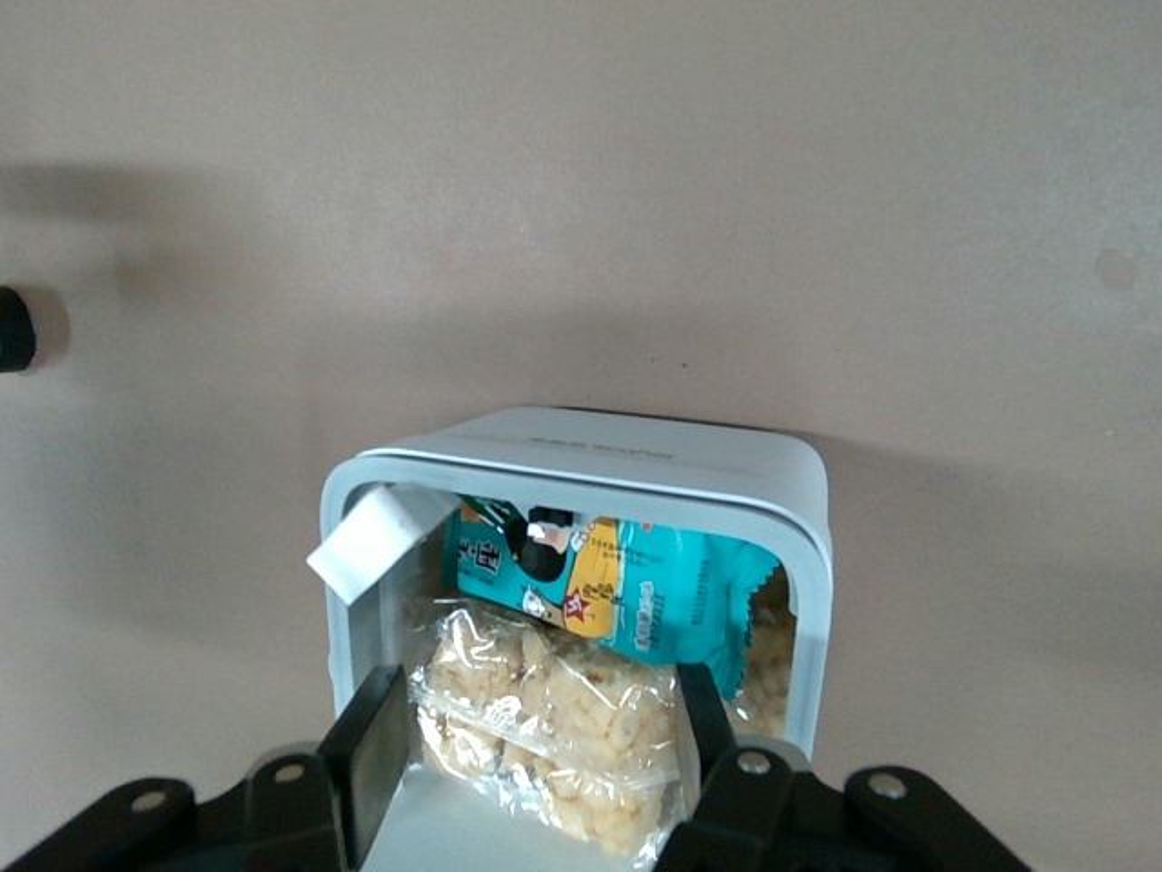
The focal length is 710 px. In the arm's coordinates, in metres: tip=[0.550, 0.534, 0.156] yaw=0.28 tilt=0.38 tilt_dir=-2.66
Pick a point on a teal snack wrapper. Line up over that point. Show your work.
Teal snack wrapper: at (656, 591)
Where the gripper would land: (599, 621)
Gap right in the picture: about 0.017 m
Gap up in the picture: about 0.011 m
Picture right, in the arm's axes = (cos(yaw), sin(yaw)) = (cos(0.28), sin(0.28)) = (0.961, 0.276)
Picture up, in the arm's axes = (-sin(yaw), cos(yaw)) = (-0.276, 0.961)
Move = gap right * picture right + gap up * picture up = 0.017 * (0.961, 0.276) + 0.011 * (-0.276, 0.961) = (0.013, 0.015) m
Goal = tip + move = (0.550, 0.534) + (0.013, 0.015) = (0.563, 0.549) m
Length of the move = sqrt(0.013^2 + 0.015^2) = 0.01985 m
Lined up before the move (within 0.02 m)? 0.01985 < 0.02, so yes
